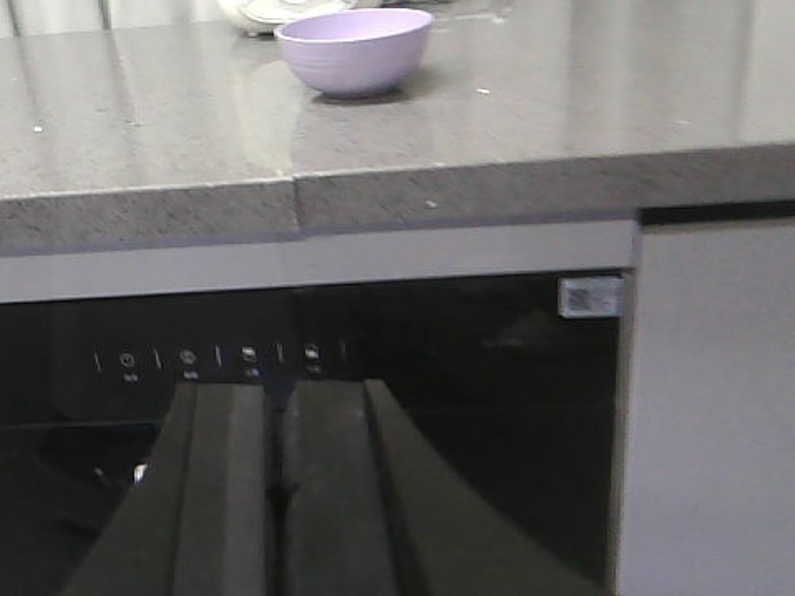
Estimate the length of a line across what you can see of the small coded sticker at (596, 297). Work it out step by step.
Actual size ≈ 4.2 cm
Edge pixels: (560, 297), (621, 297)
Apparent size = 621 - 560 = 61 px
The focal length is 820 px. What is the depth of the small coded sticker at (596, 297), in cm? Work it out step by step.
Depth = focal length * actual size / apparent size = 820 * 4.2 / 61 = 56.5 cm
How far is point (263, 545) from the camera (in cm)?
8.2
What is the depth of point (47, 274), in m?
0.60
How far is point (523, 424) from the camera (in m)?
0.63
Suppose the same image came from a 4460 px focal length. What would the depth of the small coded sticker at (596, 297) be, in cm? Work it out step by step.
Depth = focal length * actual size / apparent size = 4460 * 4.2 / 61 = 307.1 cm
